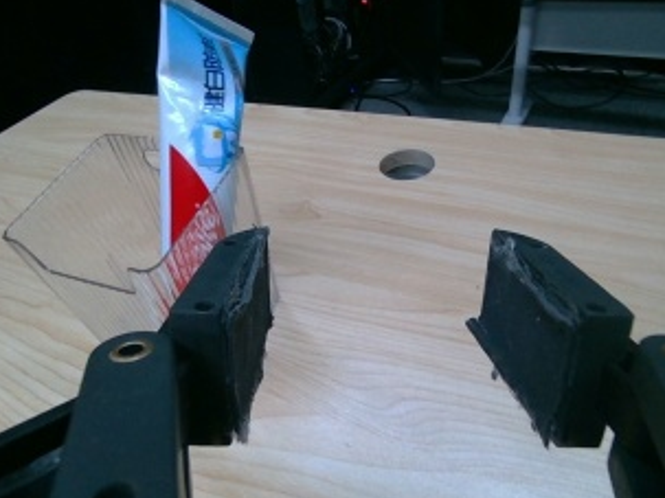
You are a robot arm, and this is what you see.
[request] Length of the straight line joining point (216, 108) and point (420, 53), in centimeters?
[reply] That's roughly 146.6 cm.
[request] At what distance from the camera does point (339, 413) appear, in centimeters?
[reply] Around 26.2 cm.
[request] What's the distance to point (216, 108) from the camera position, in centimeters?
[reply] It's roughly 24.6 cm from the lens.
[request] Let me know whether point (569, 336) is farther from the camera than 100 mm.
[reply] no
